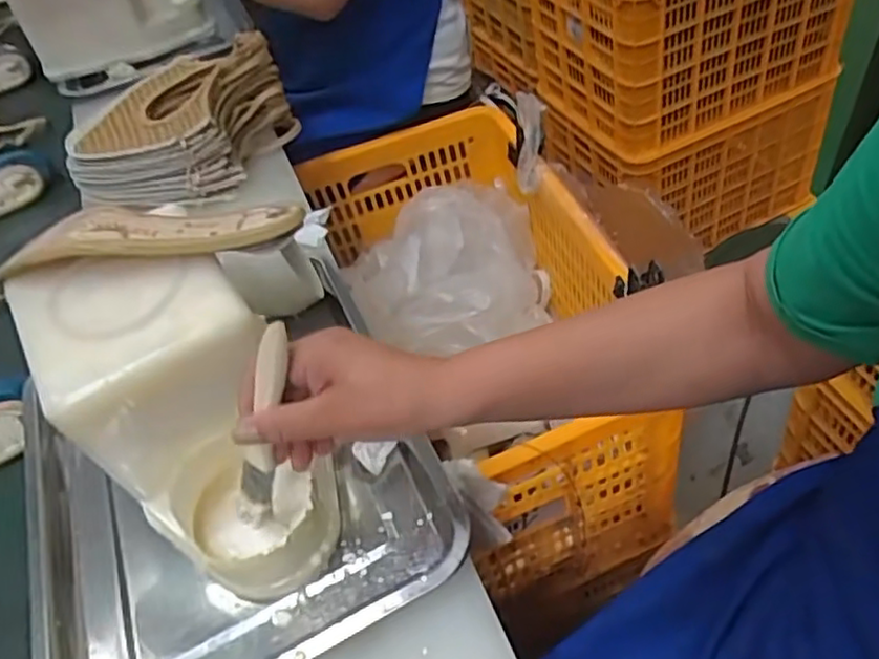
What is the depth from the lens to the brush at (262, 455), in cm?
43.2
